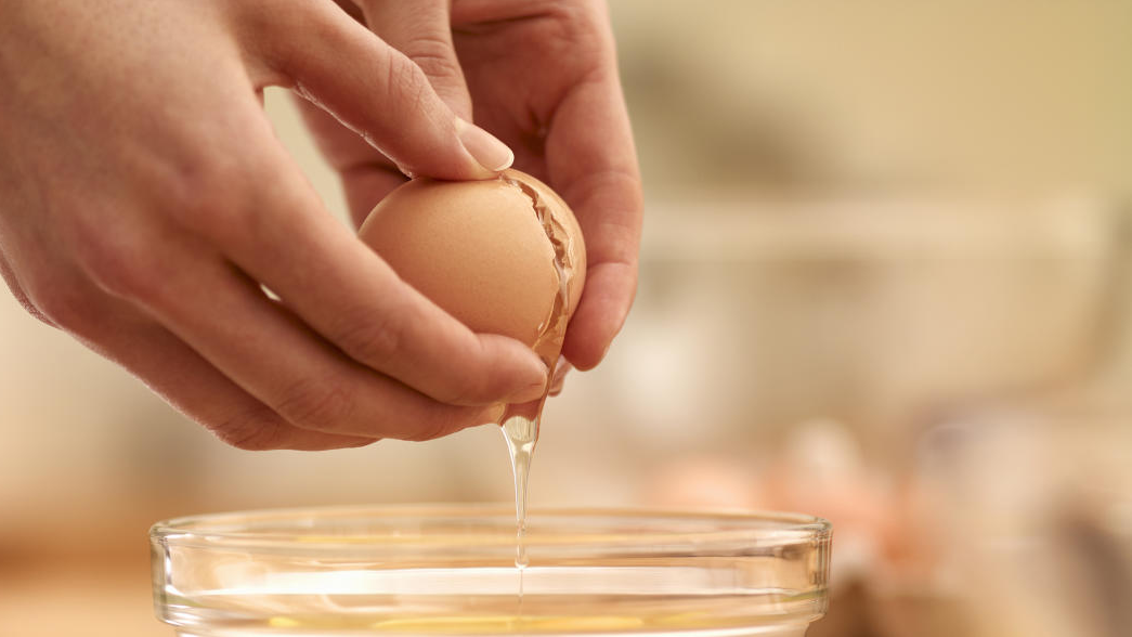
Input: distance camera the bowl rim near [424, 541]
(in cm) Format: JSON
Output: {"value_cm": 39.7}
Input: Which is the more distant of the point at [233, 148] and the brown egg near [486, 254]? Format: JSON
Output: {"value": "brown egg near [486, 254]"}
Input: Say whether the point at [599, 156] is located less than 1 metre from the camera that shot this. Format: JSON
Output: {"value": true}
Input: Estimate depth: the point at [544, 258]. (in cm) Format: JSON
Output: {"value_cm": 40.7}
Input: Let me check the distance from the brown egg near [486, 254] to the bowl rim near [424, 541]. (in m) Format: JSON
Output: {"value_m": 0.062}
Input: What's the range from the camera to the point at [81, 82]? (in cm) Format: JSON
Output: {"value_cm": 34.1}
